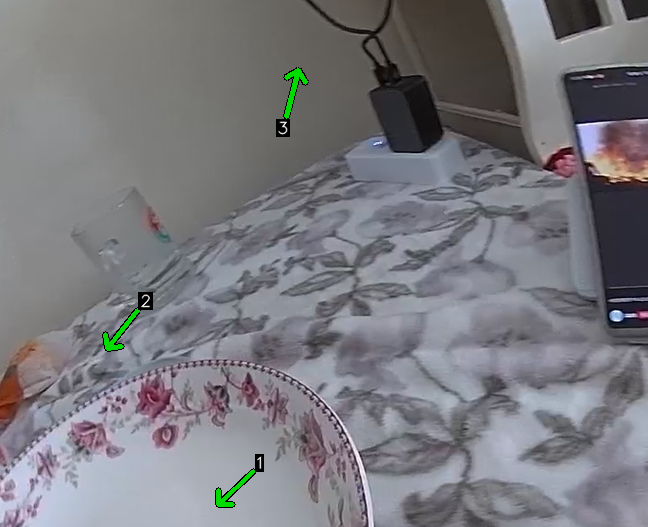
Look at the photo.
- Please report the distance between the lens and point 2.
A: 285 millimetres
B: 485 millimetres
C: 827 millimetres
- B
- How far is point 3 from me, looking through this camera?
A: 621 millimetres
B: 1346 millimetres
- A
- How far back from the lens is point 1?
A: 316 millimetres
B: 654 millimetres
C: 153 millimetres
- C
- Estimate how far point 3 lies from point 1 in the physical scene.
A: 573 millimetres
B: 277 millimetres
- A
